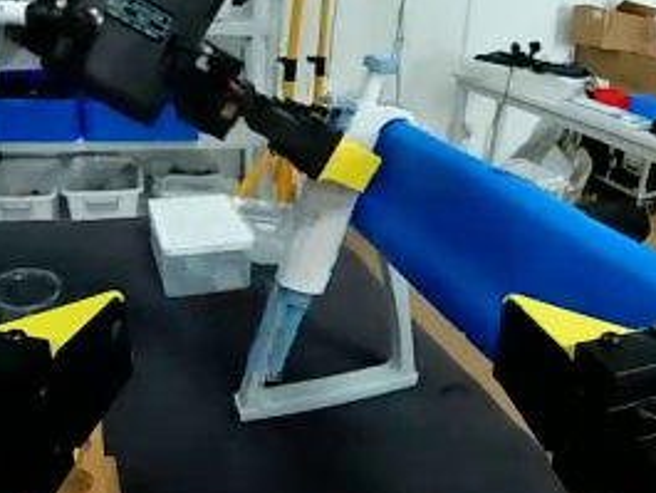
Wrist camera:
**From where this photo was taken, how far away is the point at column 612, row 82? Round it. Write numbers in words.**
Two hundred seventy-six centimetres

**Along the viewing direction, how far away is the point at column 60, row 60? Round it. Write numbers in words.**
Twenty centimetres

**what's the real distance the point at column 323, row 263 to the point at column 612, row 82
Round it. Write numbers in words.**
Three hundred sixteen centimetres

